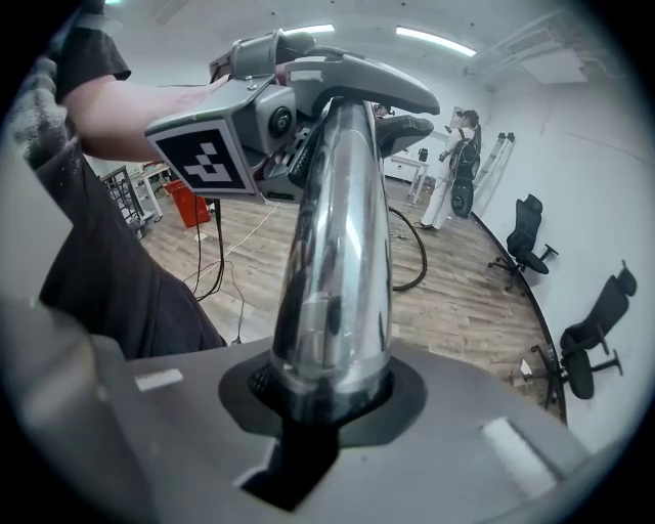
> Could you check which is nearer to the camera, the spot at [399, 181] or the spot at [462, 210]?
The spot at [462, 210].
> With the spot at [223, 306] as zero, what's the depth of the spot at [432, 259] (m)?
~0.56 metres.
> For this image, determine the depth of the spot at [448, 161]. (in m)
~1.42 metres.
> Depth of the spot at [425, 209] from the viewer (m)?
~2.50 metres.
